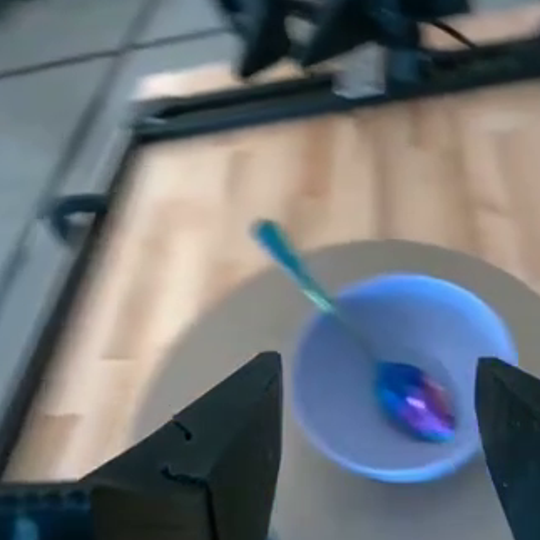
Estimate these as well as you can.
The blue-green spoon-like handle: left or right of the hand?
left
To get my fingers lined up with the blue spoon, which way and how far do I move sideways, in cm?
right 4.5 centimeters
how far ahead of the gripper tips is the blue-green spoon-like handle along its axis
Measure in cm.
approximately 28.4 centimeters
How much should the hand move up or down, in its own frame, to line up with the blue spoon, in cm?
down 15.2 centimeters
